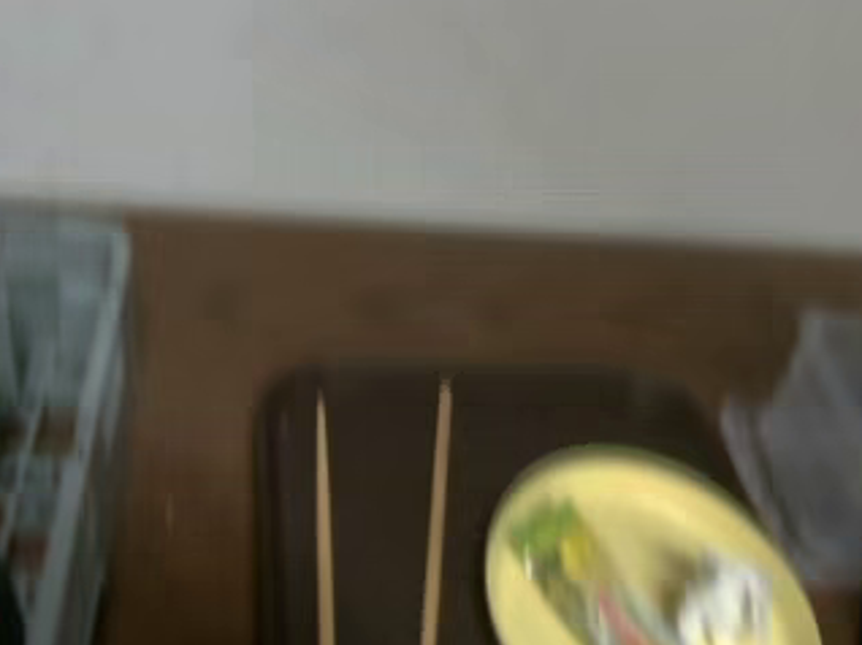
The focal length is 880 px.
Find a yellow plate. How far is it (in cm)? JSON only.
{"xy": [651, 505], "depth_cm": 53.1}
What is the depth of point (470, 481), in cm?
52.1
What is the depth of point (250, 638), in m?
0.423
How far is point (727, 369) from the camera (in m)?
0.652
